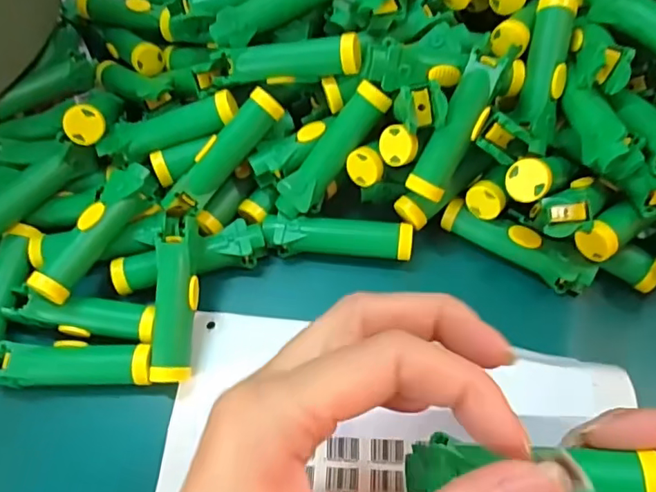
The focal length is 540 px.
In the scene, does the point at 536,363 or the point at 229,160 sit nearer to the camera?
the point at 536,363

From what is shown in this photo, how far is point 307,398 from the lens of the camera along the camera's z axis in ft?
0.46

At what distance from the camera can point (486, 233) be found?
28.4 centimetres

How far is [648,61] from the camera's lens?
11.16 inches

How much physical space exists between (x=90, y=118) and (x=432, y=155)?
0.580ft

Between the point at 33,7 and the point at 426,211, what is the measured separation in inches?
12.54

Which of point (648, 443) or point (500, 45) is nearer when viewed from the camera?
point (648, 443)

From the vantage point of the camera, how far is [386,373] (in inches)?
5.73

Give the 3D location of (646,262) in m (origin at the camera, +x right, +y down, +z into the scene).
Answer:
(0.160, 0.008, 0.267)

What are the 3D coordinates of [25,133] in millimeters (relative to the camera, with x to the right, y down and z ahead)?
(-189, -70, 336)

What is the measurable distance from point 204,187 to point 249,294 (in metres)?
0.07

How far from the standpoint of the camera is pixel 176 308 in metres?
0.27

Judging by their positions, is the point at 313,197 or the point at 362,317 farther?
the point at 313,197

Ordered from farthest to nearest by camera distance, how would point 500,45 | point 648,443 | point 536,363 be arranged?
point 500,45 → point 536,363 → point 648,443

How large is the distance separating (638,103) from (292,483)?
0.794ft

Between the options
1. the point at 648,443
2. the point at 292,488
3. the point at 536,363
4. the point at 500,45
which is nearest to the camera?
the point at 292,488

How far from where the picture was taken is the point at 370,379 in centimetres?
14.4

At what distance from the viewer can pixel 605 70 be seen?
0.26m

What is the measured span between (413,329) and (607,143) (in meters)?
0.15

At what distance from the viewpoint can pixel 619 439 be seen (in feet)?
0.57

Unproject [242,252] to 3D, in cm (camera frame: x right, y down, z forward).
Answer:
(-4.5, 0.4, 28.5)

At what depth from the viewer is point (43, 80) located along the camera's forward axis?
341mm

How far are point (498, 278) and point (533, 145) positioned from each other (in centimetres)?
7.3
